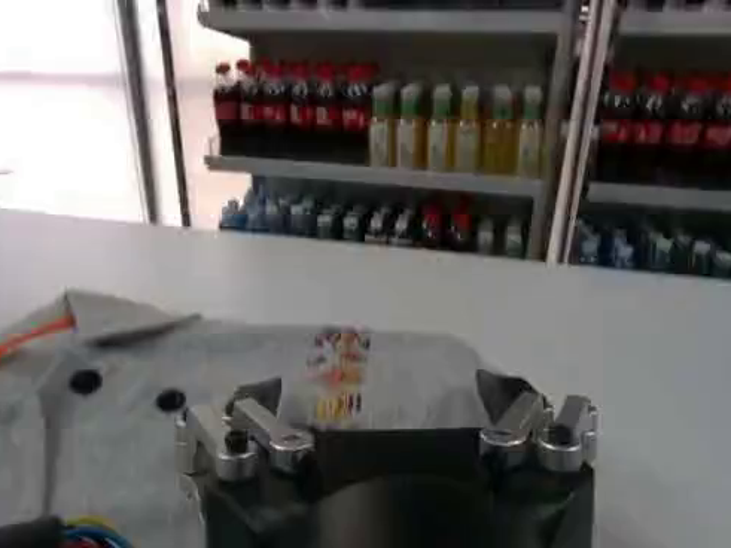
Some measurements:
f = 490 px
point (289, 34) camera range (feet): 4.9
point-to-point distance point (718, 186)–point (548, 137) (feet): 1.3
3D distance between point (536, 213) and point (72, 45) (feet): 6.5
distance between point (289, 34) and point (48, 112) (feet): 4.4
